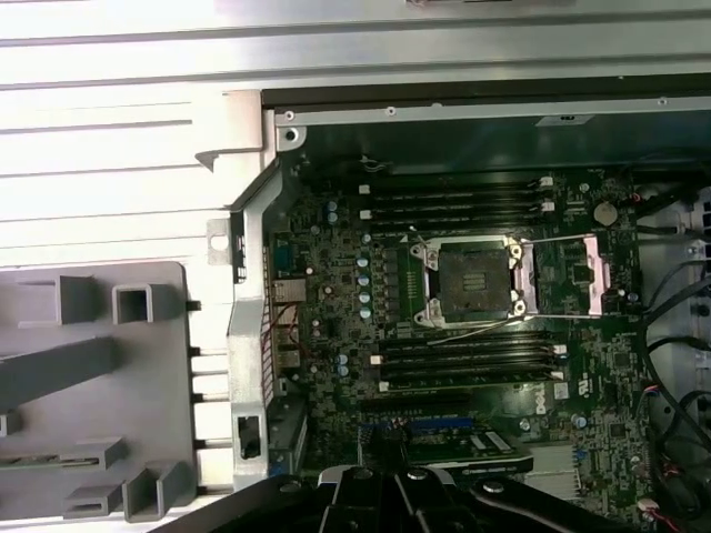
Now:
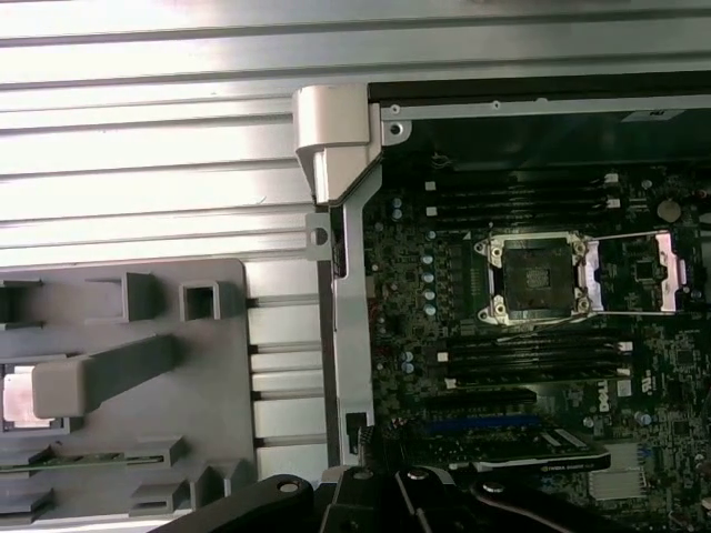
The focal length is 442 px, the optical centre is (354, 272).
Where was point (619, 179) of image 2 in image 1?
[555, 182]
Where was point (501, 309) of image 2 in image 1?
[437, 312]
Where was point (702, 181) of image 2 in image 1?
[642, 184]
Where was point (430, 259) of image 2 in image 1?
[365, 262]
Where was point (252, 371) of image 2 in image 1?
[193, 373]
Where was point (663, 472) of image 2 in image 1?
[599, 474]
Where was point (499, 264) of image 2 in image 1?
[435, 267]
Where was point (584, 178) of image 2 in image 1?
[522, 181]
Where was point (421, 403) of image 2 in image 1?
[357, 406]
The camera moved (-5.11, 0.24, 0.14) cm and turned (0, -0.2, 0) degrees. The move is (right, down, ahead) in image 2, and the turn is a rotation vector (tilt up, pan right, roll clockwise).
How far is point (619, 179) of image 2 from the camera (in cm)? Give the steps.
Same point in image 1: (555, 182)
Lens distortion: small
With the camera's turn undone = (555, 182) rotated by (0, 0.2, 0) degrees = (557, 182)
Disparity in x = 557 − 619 = -62 px
Pixels from centre = 557 − 354 = 203 px
Depth = (focal length × move right − pixels from centre × move ahead) ÷ disparity = (442 × (-5.11) − 203 × 0.14) ÷ (-62) = (-2258.62 − 28.42) ÷ (-62) = -2287.04 ÷ (-62) = 36.9 cm
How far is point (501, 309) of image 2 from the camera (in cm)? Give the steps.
Same point in image 1: (437, 312)
Lens distortion: small
With the camera's turn undone = (437, 312) rotated by (0, 0.2, 0) degrees = (439, 312)
Disparity in x = 439 − 501 = -62 px
Pixels from centre = 439 − 354 = 85 px
Depth = (focal length × move right − pixels from centre × move ahead) ÷ disparity = (442 × (-5.11) − 85 × 0.14) ÷ (-62) = (-2258.62 − 11.9) ÷ (-62) = -2270.52 ÷ (-62) = 36.6 cm
